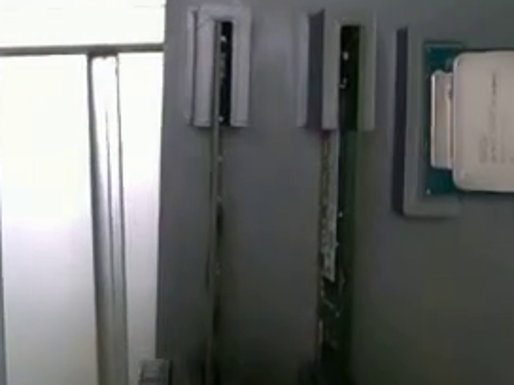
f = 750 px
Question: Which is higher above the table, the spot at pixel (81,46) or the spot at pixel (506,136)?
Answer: The spot at pixel (506,136).

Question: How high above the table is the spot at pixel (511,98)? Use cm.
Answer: Roughly 2.3 cm.

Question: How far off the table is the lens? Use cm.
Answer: Roughly 24.1 cm.

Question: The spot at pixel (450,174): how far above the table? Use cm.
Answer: Roughly 1.9 cm.

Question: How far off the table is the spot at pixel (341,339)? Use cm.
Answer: Roughly 2.2 cm.

